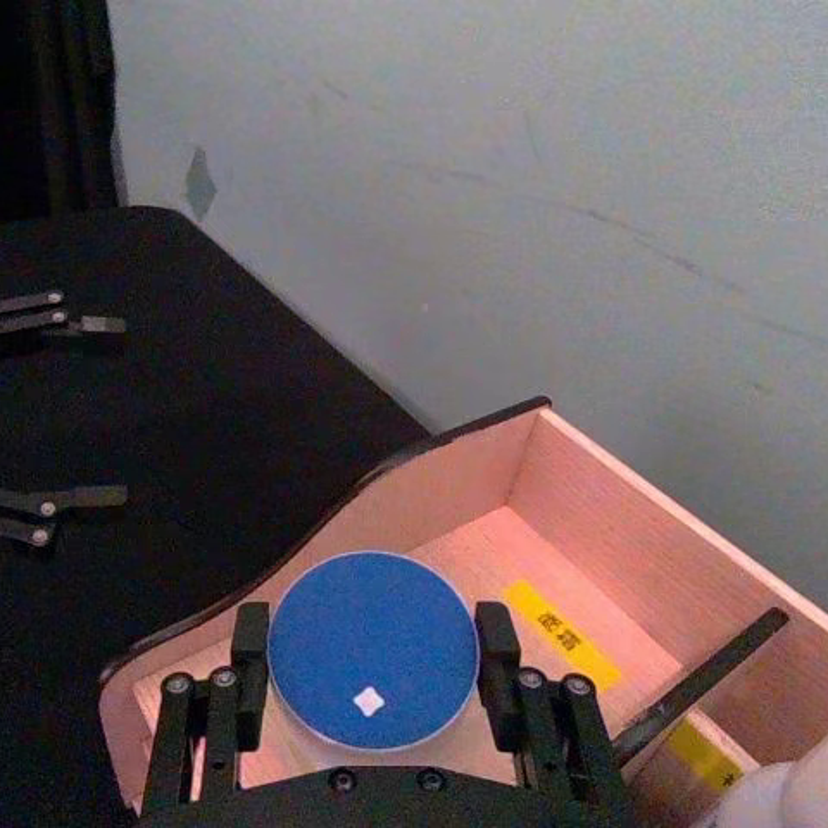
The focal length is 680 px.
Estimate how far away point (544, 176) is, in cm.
34.4
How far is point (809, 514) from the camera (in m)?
0.286
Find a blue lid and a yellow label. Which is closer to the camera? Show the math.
Blue lid: pixel (373, 647), depth: about 15.6 cm
Yellow label: pixel (583, 656), depth: about 24.5 cm
Depths: 15.6 < 24.5
Closer to the camera: blue lid
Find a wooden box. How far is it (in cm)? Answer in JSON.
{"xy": [623, 590], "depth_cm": 25.8}
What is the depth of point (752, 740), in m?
0.229
